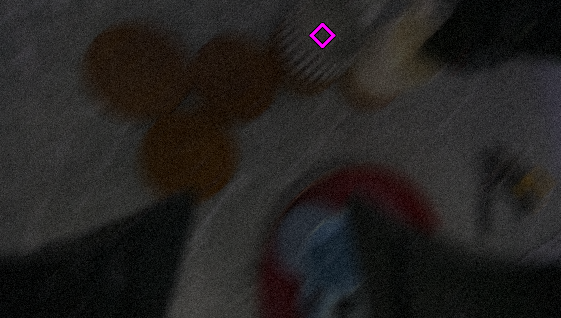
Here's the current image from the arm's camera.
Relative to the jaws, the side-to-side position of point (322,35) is 0.060 meters to the right.
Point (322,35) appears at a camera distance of 0.376 meters.
